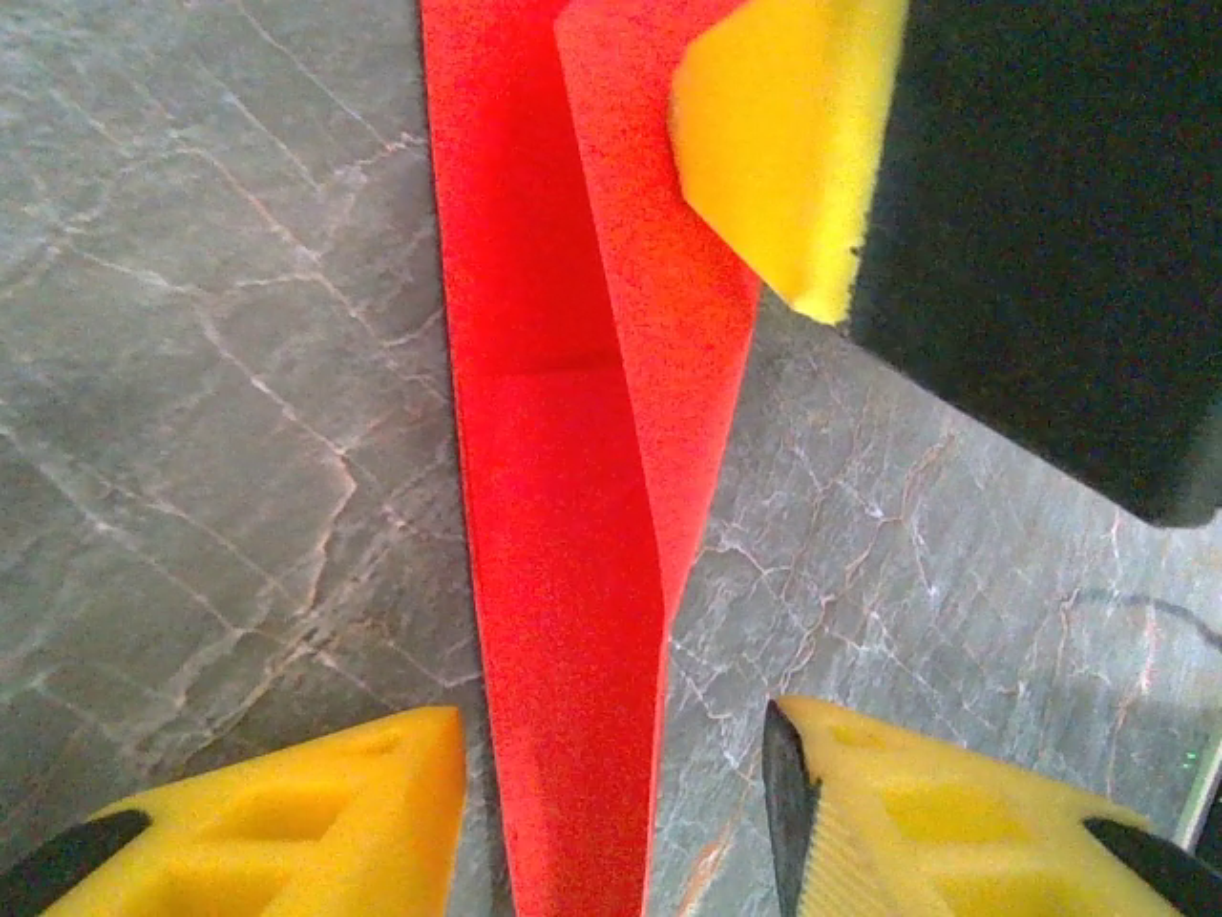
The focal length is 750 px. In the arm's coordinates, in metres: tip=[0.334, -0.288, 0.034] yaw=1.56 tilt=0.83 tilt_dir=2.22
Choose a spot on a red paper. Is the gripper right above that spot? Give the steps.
Red paper: pixel (600, 310)
Spot straight below the gripper: (535, 707)
Offset right in the picture ≈ 0.009 m
Offset up in the picture ≈ 0.057 m
Picture right, in the arm's axes = (cos(yaw), sin(yaw)) = (cos(1.56), sin(1.56)) = (0.011, 1.000)
Picture up, in the arm's axes = (-sin(yaw), cos(yaw)) = (-1.000, 0.011)
Move = offset right · picture right + offset up · picture up = 0.009 · (0.011, 1.000) + 0.057 · (-1.000, 0.011) = (-0.057, 0.010) m
Target = tip + move = (0.334, -0.288) + (-0.057, 0.010) = (0.277, -0.278) m
Length of the move = √((-0.057)² + 0.010²) = 0.058 m
Lined up (within 0.02 m)? 0.058 ≥ 0.02, so no
